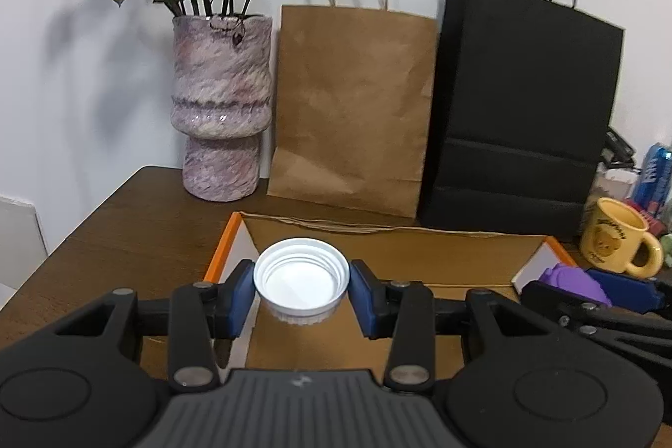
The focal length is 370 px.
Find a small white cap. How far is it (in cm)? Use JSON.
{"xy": [300, 277], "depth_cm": 14.8}
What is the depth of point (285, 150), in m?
0.51
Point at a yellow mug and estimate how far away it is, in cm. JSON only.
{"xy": [614, 235], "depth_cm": 36.2}
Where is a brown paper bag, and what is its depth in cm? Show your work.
Pixel: (355, 71)
Edges: (277, 70), (432, 86)
Size in the image = sqrt((432 - 277)**2 + (86 - 70)**2) = 156 px
True size ~ 20.4 cm
Distance = focal length * true size / size in the image = 370 * 20.4 / 156 = 48.4 cm
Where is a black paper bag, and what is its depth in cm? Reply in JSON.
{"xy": [526, 78], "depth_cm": 37.7}
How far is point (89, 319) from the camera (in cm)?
7.9
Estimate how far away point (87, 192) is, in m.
0.64
